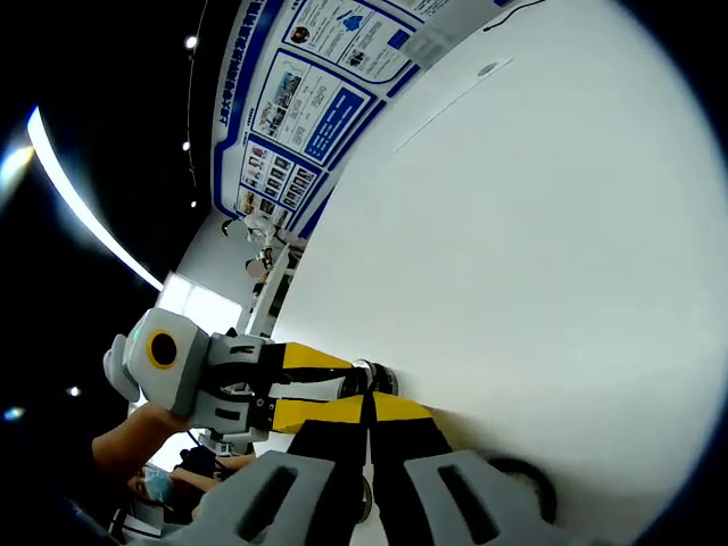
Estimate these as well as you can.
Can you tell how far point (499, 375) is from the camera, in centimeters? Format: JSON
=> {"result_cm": 8.3}
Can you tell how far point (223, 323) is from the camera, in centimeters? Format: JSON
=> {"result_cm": 342.2}
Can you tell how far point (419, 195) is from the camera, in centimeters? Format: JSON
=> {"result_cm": 22.6}
